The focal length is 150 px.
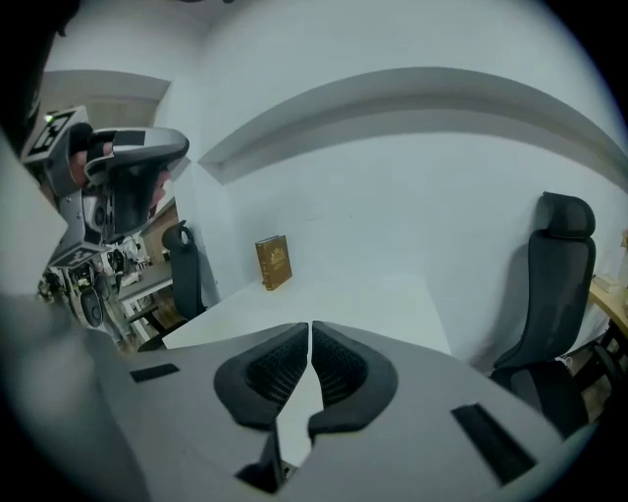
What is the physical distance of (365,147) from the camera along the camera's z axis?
0.456m

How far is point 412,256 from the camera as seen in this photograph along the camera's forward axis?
0.494m

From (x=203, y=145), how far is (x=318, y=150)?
62.8 centimetres

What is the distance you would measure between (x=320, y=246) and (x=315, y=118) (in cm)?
54.6

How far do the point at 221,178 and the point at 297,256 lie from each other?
0.685 m

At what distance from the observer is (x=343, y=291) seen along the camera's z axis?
562 millimetres

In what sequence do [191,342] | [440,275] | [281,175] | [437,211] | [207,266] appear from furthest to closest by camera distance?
[207,266]
[281,175]
[440,275]
[437,211]
[191,342]

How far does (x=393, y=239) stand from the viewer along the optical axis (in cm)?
50.9

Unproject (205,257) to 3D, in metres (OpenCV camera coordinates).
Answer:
(-0.632, 0.051, 0.752)

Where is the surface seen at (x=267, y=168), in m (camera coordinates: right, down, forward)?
(-0.222, -0.386, 0.641)

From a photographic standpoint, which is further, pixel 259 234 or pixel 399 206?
pixel 259 234

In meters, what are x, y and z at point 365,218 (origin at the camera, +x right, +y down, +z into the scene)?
(0.194, -0.115, 0.533)

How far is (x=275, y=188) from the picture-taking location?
2.150 feet

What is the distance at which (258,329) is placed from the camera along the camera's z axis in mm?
402

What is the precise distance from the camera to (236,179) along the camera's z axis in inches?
29.11

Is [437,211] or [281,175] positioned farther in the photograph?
[281,175]

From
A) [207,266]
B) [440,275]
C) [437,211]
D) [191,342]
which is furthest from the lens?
[207,266]

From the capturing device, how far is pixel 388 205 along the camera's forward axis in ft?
1.593

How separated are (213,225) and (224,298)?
0.459 metres

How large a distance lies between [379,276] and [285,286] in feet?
1.359

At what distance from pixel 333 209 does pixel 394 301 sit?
409 millimetres

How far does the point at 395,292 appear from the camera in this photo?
0.489m

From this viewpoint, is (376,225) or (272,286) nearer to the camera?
(376,225)
